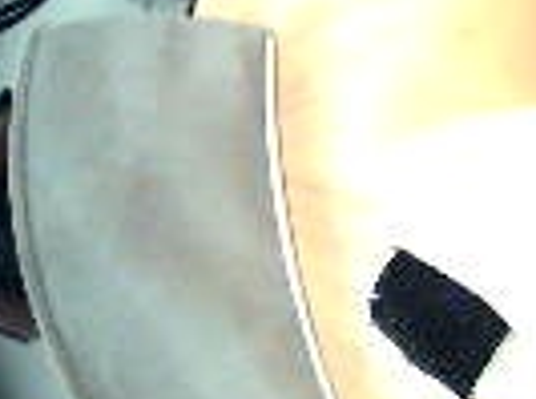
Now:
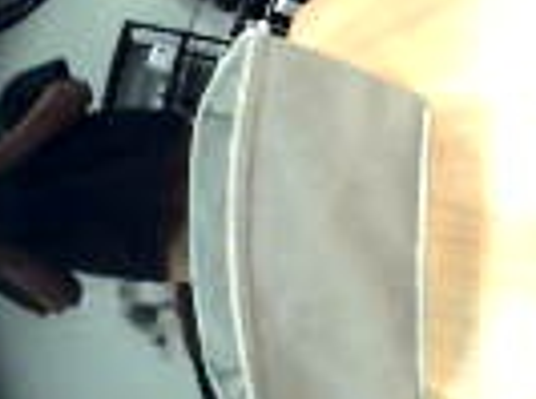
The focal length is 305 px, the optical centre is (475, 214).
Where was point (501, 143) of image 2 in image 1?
[341, 69]
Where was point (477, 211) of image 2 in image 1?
[328, 192]
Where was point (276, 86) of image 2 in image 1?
[43, 90]
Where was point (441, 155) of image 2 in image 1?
[285, 109]
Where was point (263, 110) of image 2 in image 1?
[33, 126]
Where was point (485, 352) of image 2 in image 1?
[382, 398]
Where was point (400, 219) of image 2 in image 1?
[237, 217]
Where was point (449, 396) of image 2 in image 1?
out of view
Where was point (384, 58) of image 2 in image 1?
out of view
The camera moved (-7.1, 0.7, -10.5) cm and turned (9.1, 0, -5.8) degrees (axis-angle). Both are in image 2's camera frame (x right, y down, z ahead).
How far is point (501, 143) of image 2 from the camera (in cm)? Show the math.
Match in image 1: (341, 69)
Lens distortion: too large to triangulate
Estimated depth ≈ 23.0 cm
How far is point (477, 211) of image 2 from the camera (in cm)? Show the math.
Match in image 1: (328, 192)
Lens distortion: too large to triangulate
Estimated depth ≈ 24.2 cm
